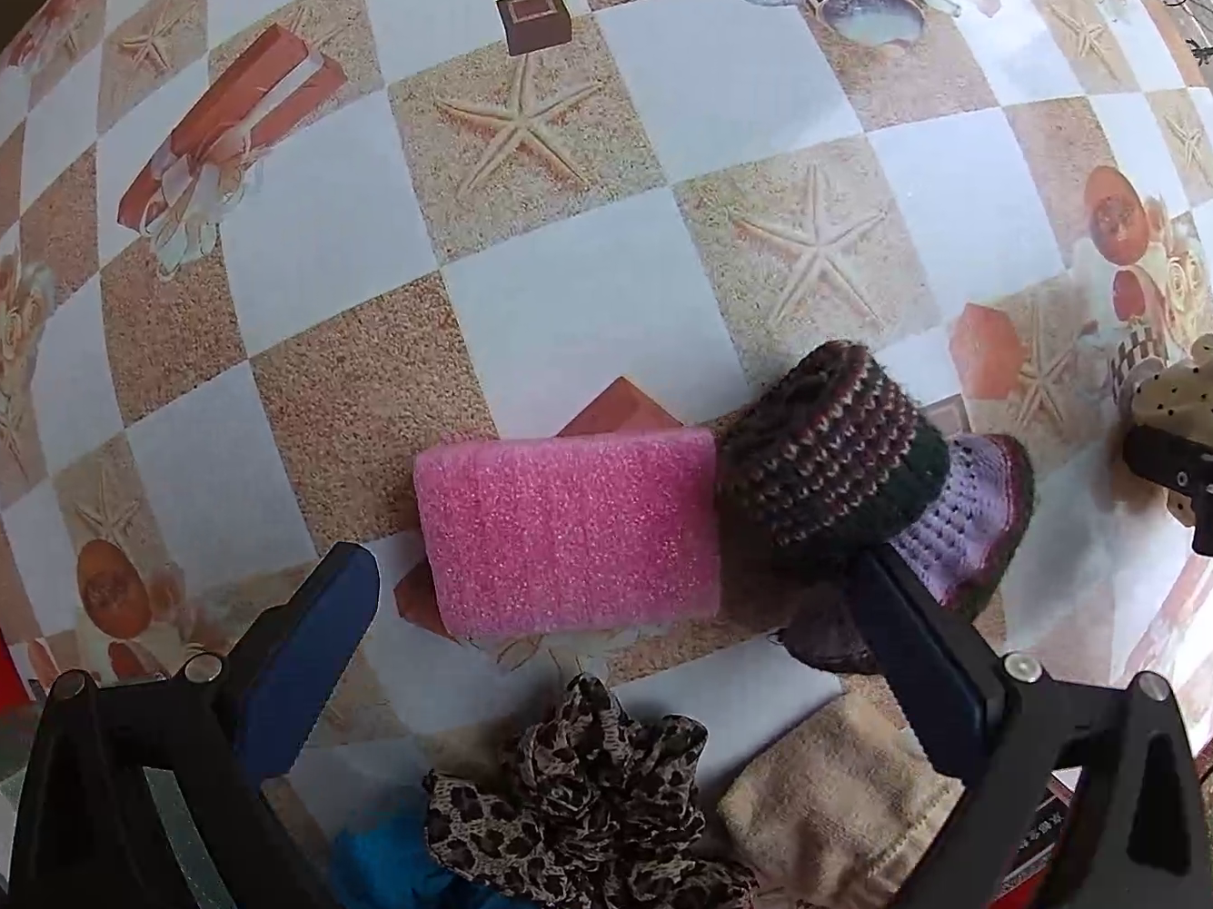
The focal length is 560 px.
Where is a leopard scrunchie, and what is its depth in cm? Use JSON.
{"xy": [589, 805], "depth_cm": 12.3}
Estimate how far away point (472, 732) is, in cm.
14.4
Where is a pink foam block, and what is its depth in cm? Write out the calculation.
Pixel: (571, 528)
Edge pixels: (426, 543), (715, 524)
Size in pixels = √((715 - 426)² + (543 - 524)²) = 290 px
Physical size ≈ 6.8 cm
Distance from the camera = focal length · physical size / size in pixels = 560 · 6.8 / 290 = 13.1 cm
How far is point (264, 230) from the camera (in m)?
0.141
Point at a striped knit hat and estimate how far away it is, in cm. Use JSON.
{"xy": [834, 465], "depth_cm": 9.7}
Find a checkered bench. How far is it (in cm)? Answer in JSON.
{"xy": [534, 279], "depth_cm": 14.3}
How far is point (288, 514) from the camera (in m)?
0.143
